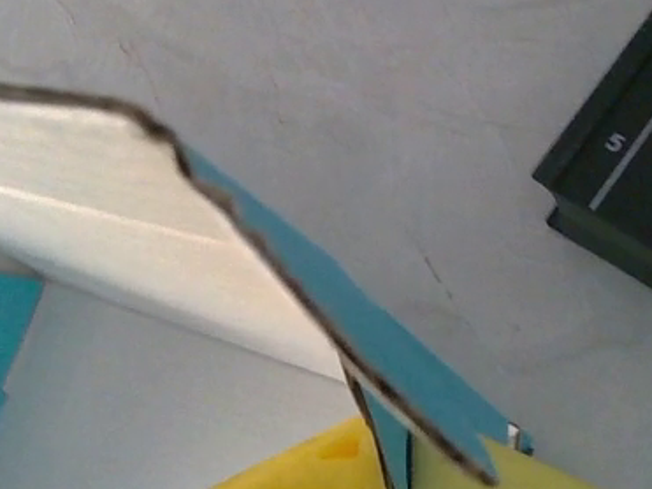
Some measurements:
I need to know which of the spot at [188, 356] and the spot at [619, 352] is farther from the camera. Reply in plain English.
The spot at [188, 356] is more distant.

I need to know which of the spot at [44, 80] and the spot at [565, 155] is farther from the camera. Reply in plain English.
The spot at [44, 80] is more distant.

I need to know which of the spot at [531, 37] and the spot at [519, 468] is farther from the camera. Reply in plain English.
The spot at [531, 37] is more distant.

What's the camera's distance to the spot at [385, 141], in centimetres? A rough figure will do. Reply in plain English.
Somewhere near 26 centimeters.

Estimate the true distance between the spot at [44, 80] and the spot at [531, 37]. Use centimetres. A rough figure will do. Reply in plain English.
It comes to 23 centimeters.

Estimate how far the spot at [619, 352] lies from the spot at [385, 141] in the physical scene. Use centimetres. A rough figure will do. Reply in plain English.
My estimate is 11 centimeters.

